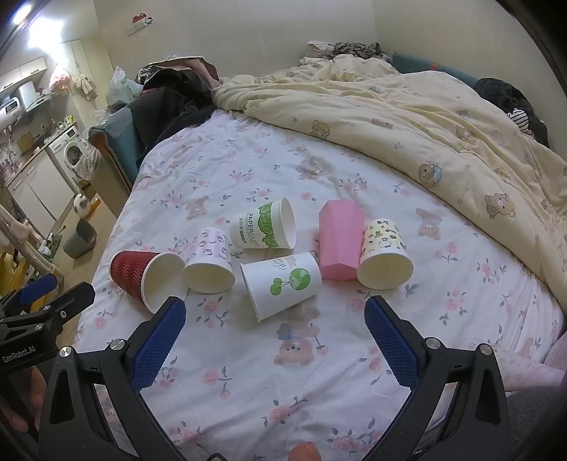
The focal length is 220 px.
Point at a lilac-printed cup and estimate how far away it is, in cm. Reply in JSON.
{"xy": [207, 272], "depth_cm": 26.0}
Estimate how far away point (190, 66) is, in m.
0.914
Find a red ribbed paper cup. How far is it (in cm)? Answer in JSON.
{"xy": [128, 266], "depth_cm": 24.6}
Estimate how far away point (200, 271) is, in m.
0.256
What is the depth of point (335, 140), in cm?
46.8
